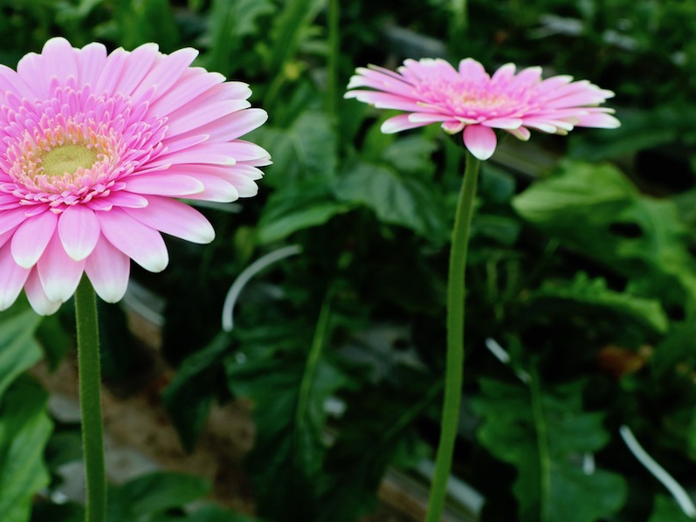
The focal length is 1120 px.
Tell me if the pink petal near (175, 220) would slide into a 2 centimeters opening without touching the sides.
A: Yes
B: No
A
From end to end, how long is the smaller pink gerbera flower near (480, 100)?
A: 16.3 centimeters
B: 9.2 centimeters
B
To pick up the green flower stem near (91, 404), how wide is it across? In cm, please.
0.6 centimeters
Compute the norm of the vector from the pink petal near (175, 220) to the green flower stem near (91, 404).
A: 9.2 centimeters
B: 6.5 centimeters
B
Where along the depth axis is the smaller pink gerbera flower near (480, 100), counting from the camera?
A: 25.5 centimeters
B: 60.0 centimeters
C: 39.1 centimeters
C
